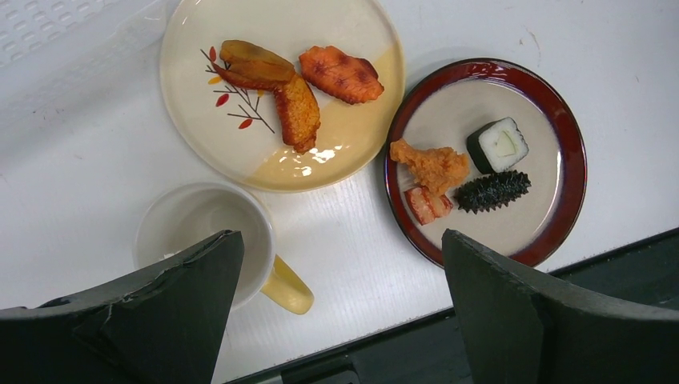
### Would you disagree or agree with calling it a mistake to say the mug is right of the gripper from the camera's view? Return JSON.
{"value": "agree"}

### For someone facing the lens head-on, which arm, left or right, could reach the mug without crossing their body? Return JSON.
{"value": "right"}

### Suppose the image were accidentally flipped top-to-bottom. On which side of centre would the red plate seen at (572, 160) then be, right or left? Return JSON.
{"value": "right"}

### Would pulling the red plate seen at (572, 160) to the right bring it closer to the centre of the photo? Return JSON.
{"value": "no"}

